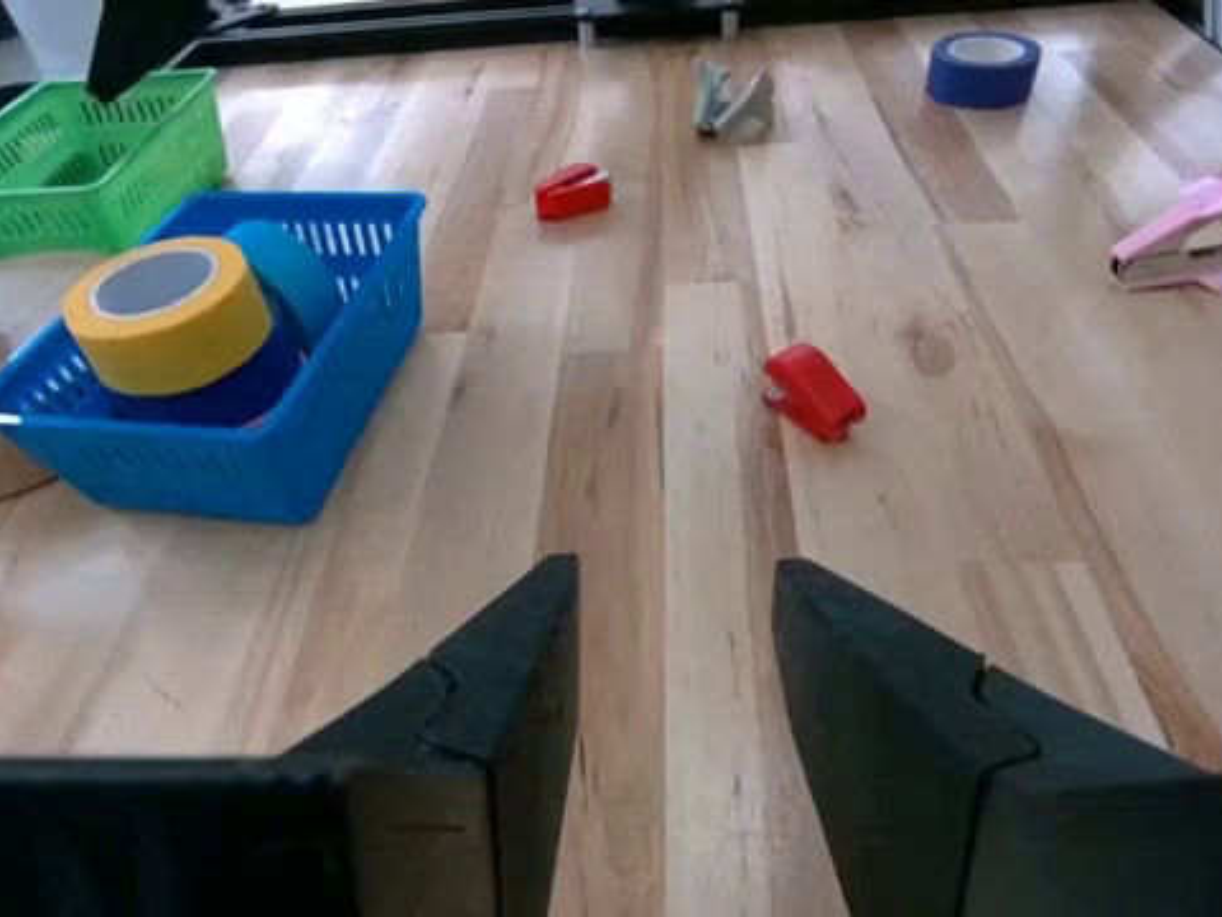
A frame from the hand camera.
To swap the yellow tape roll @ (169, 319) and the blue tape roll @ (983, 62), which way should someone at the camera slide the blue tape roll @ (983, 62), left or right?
left
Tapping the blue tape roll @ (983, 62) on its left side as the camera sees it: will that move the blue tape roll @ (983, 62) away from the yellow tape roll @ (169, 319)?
yes
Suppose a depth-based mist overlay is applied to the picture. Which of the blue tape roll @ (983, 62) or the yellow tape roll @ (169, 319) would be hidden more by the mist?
the blue tape roll
